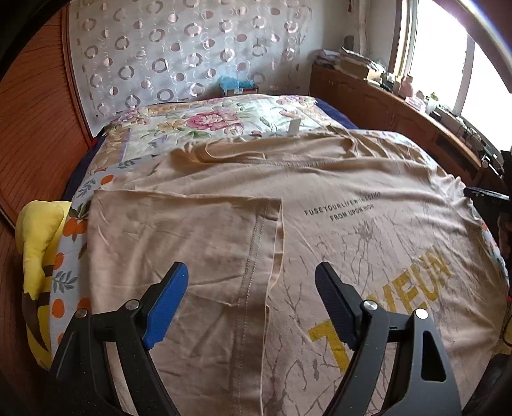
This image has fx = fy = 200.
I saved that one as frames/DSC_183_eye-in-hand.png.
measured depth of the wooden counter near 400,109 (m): 0.95
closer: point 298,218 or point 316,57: point 298,218
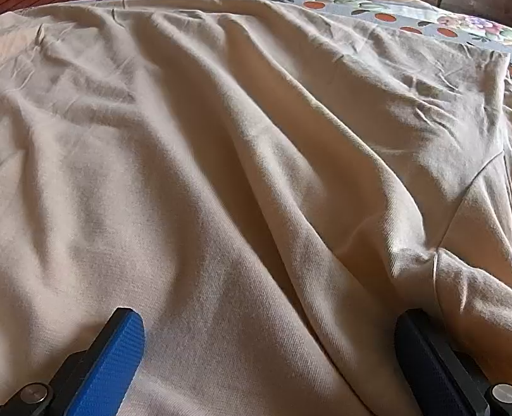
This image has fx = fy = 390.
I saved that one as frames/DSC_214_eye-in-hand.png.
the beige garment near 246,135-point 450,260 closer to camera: point 450,260
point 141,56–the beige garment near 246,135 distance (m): 0.12
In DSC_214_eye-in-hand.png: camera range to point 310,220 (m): 0.14
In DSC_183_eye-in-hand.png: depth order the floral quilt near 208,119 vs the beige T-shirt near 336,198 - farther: floral quilt
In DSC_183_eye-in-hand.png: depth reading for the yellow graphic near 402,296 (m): 0.12
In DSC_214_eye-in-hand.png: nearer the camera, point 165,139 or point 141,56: point 165,139
